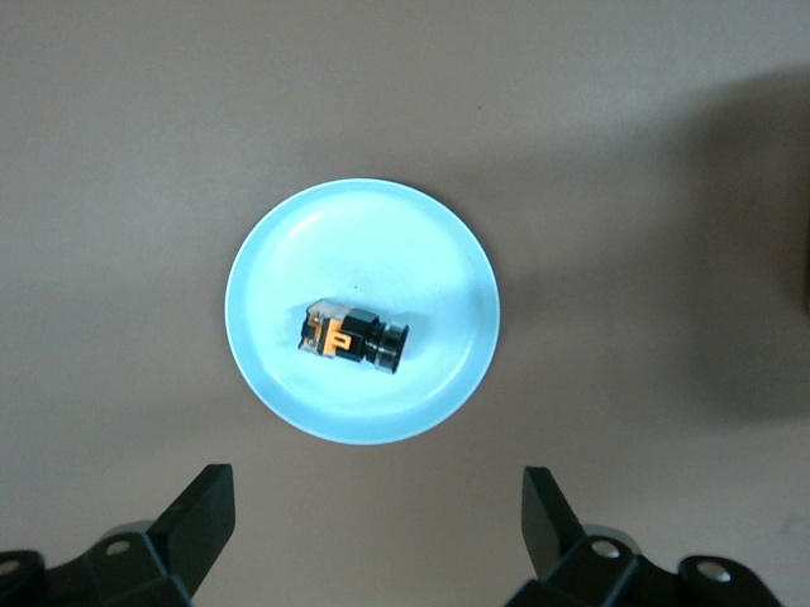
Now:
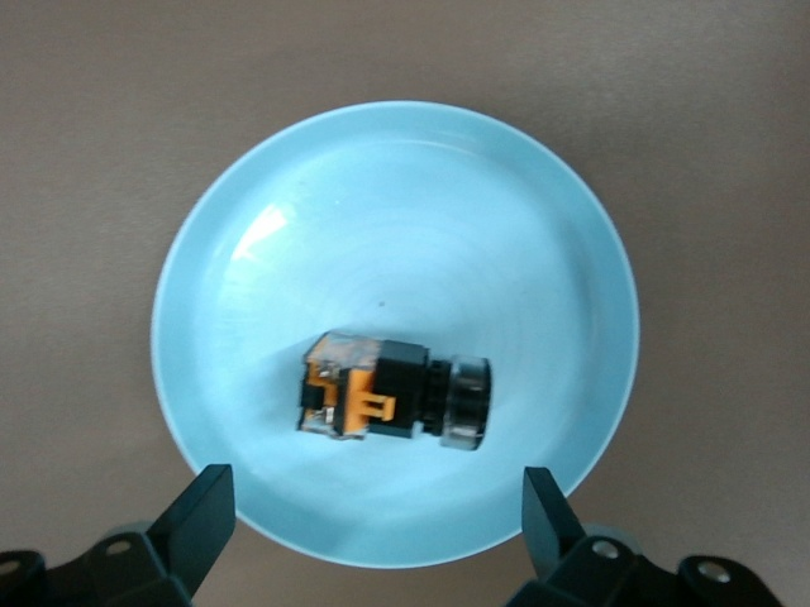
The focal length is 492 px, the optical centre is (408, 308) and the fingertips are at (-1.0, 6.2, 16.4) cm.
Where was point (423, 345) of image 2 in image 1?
[375, 314]
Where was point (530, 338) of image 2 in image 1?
[440, 318]
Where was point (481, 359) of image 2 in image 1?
[404, 324]
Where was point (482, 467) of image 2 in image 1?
[402, 389]
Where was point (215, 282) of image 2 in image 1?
[264, 262]
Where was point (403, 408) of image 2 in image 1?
[354, 344]
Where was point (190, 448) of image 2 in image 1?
[237, 355]
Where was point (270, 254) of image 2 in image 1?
[296, 250]
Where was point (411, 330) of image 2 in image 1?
[371, 305]
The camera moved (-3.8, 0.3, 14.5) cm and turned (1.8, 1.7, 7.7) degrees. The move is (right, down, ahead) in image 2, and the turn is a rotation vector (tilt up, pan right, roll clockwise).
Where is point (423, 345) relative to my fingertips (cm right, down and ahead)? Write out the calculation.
Same point in image 1: (375, 314)
Lens distortion: small
With the camera's turn undone = (375, 314) rotated by (-1.8, -1.7, -7.7) degrees = (362, 335)
Parallax in x = 362 - 423 = -61 px
Pixels from centre = 362 - 408 = -46 px
Depth = (focal length × move right - pixels from centre × move ahead) / parallax = (492 × (-3.8) - (-46) × 14.5) / (-61) = (-1869.6 - (-667)) / (-61) = -1202.6 / (-61) = 19.7 cm
Right of the camera = (x - centre x) × depth / focal length = (423 - 408) × 19.7 / 492 = 0.6 cm
Down from the camera = (y - centre y) × depth / focal length = (345 - 308) × 19.7 / 492 = 1.5 cm
From the fingertips = (right, down, depth) - fingertips = (0.6, 1.5, 19.7) - (-1.0, 6.2, 16.4) = (1.6, -4.7, 3.3) cm
If I closed now, would that point be between the fingertips? no
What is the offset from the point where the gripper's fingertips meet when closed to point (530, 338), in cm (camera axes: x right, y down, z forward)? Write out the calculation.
Same point in image 1: (440, 318)
Lens distortion: small
With the camera's turn undone = (440, 318) rotated by (-1.8, -1.7, -7.7) degrees = (428, 330)
Parallax in x = 428 - 530 = -102 px
Pixels from centre = 428 - 408 = 20 px
Depth = (focal length × move right - pixels from centre × move ahead) / parallax = (492 × (-3.8) - 20 × 14.5) / (-102) = (-1869.6 - 290) / (-102) = -2159.6 / (-102) = 21.2 cm
Right of the camera = (x - centre x) × depth / focal length = (530 - 408) × 21.2 / 492 = 5.3 cm
Down from the camera = (y - centre y) × depth / focal length = (338 - 308) × 21.2 / 492 = 1.3 cm
From the fingertips = (right, down, depth) - fingertips = (5.3, 1.3, 21.2) - (-1.0, 6.2, 16.4) = (6.3, -4.9, 4.8) cm
If I closed now, would that point be between the fingertips? no
